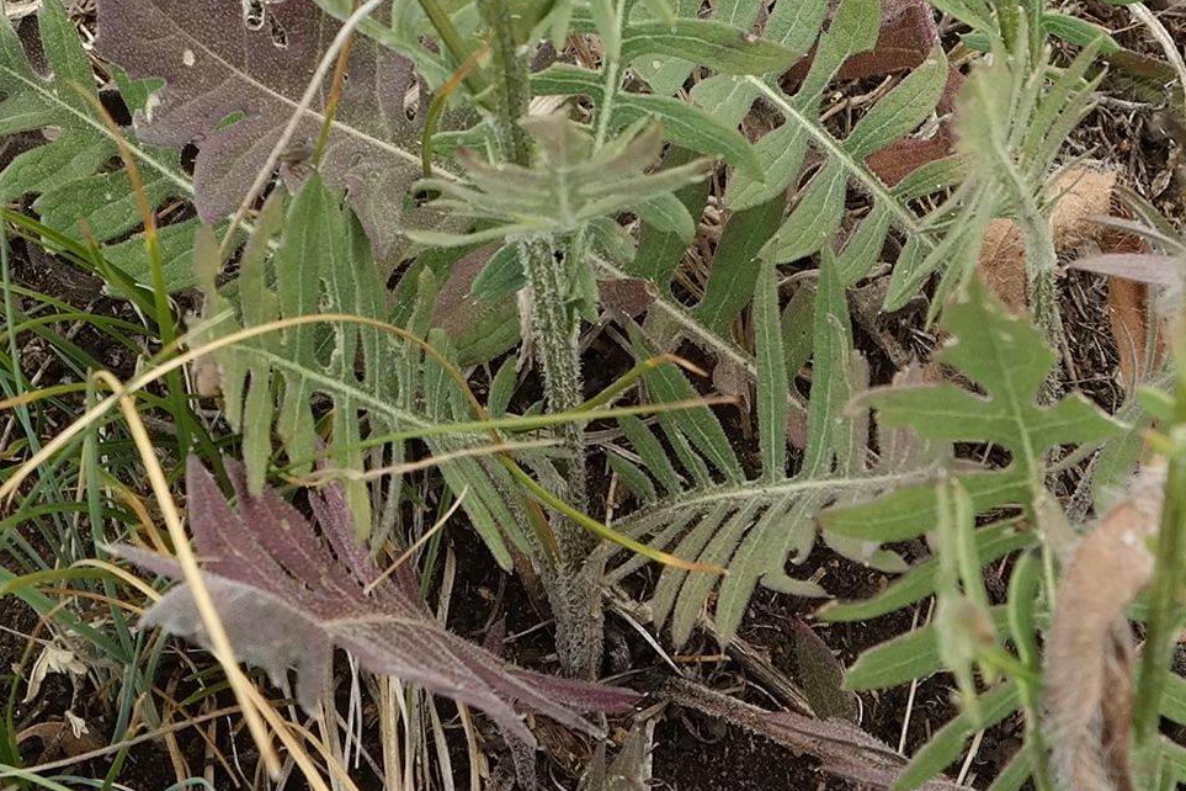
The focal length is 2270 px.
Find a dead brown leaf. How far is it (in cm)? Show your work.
Position in the image: (1074, 239)
Opposite edges: (1051, 185), (1152, 367)
Apparent span = sqrt((1152 - 1051)**2 + (367 - 185)**2) = 208 px
Real span ~ 4.3 cm
Depth = focal length * real span / apparent span = 2270 * 4.3 / 208 = 46.9 cm
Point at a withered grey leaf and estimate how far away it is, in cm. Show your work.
Position in the image: (338, 606)
Opposite edges: (113, 546), (632, 705)
Apparent span = sqrt((632 - 113)**2 + (705 - 546)**2) = 543 px
Real span ~ 8.8 cm
Depth = focal length * real span / apparent span = 2270 * 8.8 / 543 = 36.8 cm
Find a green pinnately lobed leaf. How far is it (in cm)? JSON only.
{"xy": [974, 543], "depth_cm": 34.6}
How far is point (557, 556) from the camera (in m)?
0.434
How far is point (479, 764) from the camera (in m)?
0.453
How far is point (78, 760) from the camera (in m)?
0.451
